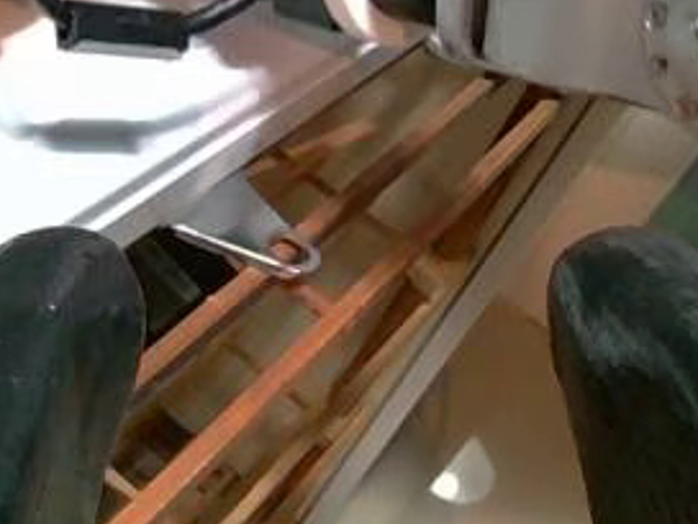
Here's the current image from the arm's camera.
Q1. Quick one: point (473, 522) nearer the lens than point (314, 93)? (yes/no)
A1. no

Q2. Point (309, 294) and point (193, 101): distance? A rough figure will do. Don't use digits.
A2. eight centimetres

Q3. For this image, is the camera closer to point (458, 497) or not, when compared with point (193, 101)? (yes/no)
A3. no

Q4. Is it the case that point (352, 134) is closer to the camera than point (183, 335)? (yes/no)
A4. no

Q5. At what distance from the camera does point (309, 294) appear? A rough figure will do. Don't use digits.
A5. thirty-five centimetres

